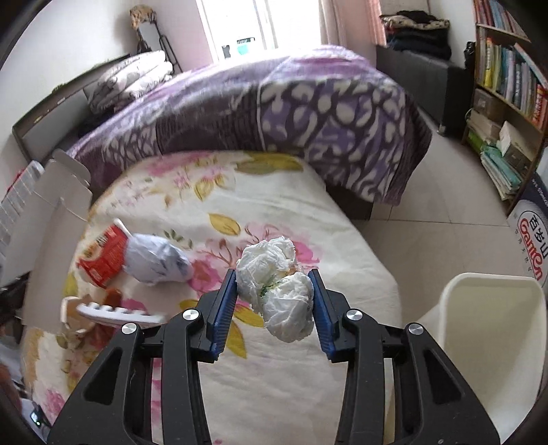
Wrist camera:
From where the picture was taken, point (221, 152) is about 0.374m away.
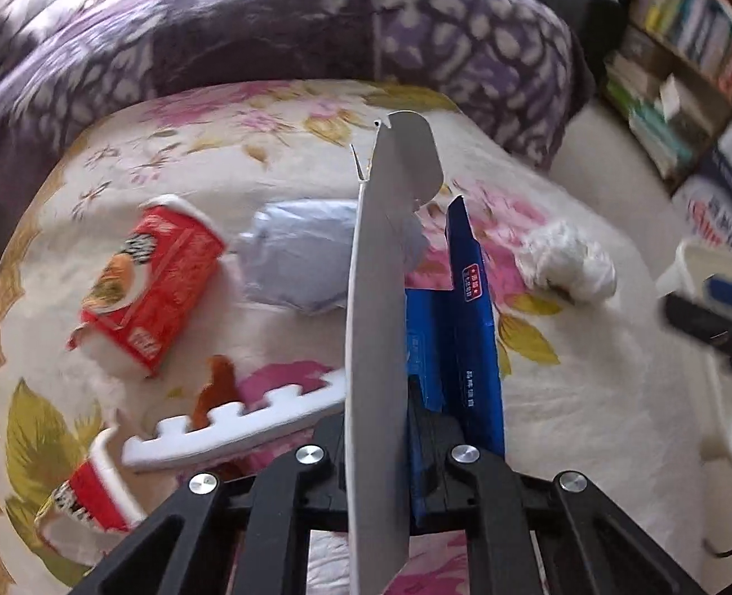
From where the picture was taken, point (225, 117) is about 0.266m away.
